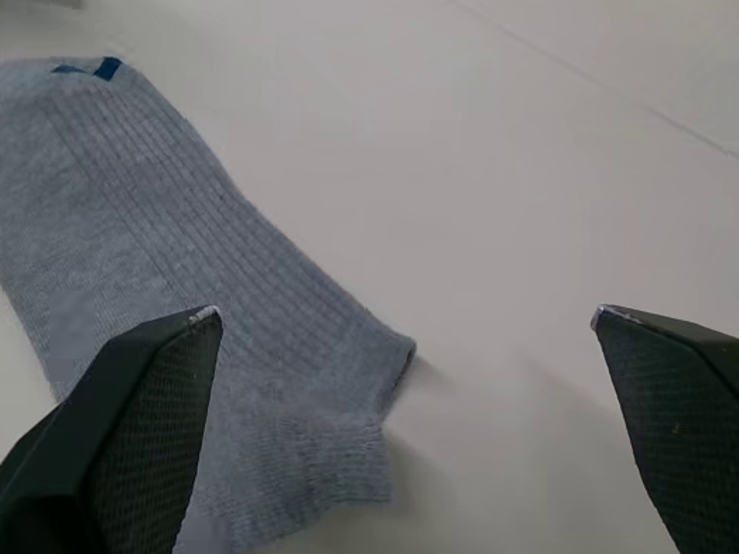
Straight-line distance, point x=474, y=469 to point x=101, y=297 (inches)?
4.3 in
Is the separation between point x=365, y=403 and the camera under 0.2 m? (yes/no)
yes
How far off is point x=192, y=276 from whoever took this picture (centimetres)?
15.4 cm
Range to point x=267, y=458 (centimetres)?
12.9 cm
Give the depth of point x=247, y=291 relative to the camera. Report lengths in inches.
6.1 in
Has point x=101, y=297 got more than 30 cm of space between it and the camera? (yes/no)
no
